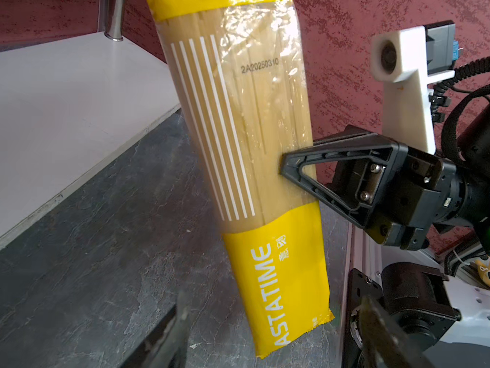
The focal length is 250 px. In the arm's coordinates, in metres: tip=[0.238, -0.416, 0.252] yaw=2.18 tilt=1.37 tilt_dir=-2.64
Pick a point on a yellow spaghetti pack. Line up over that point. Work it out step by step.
Yellow spaghetti pack: pixel (260, 40)
Spot straight below the gripper: below the picture
Offset right in the picture ≈ -0.034 m
Offset up in the picture ≈ 0.118 m
Picture right, in the arm's axes = (cos(yaw), sin(yaw)) = (cos(2.18), sin(2.18)) = (-0.572, 0.820)
Picture up, in the arm's axes = (-sin(yaw), cos(yaw)) = (-0.820, -0.572)
Move = offset right × picture right + offset up × picture up = -0.034 × (-0.572, 0.820) + 0.118 × (-0.820, -0.572) = (-0.077, -0.095) m
New position = tip + move = (0.238, -0.416) + (-0.077, -0.095) = (0.161, -0.511) m
Length of the move = √((-0.077)² + (-0.095)²) = 0.122 m
Already lined up (within 0.02 m)? 0.122 ≥ 0.02, so no
